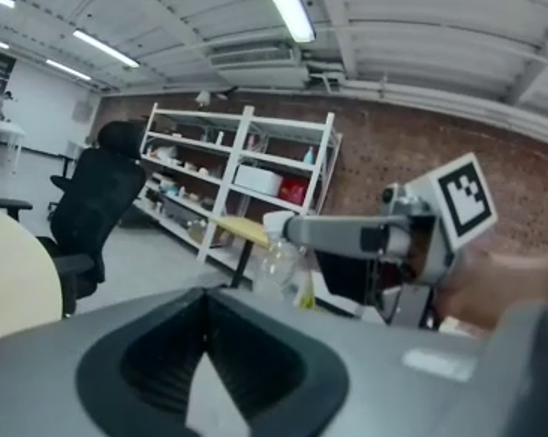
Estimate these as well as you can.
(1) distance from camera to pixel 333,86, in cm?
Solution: 235cm
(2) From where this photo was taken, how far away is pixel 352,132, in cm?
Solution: 253cm
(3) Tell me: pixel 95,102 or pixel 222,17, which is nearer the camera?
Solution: Pixel 222,17
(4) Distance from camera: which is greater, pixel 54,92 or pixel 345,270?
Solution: Pixel 54,92
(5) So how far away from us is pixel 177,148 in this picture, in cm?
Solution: 339cm
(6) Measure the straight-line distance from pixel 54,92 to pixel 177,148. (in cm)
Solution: 386cm
